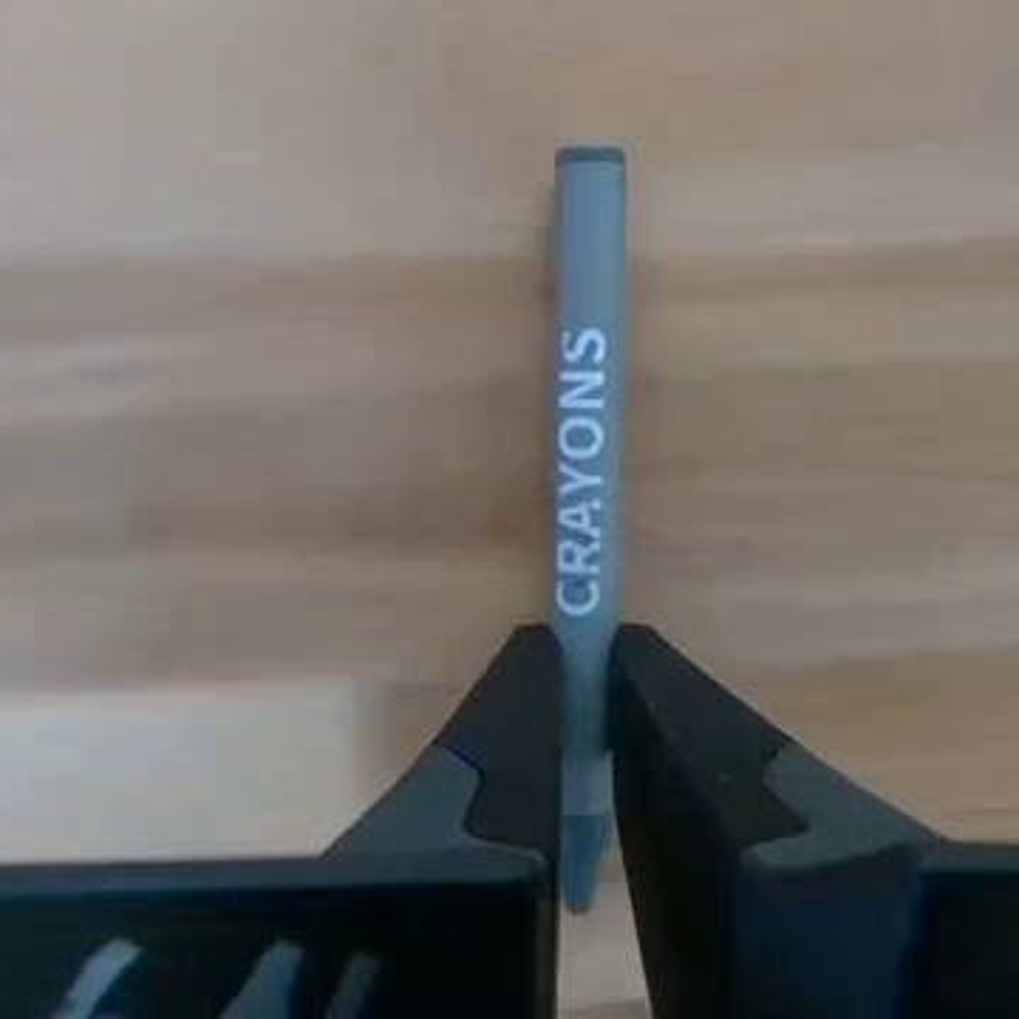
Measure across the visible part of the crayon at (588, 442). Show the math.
Actual size ≈ 9.3 cm
Edges: (588, 148), (588, 907)
Size in pixels = 907 − 148 = 759 px
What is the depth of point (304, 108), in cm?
10.3
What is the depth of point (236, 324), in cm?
10.7
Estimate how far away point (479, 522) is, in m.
0.113
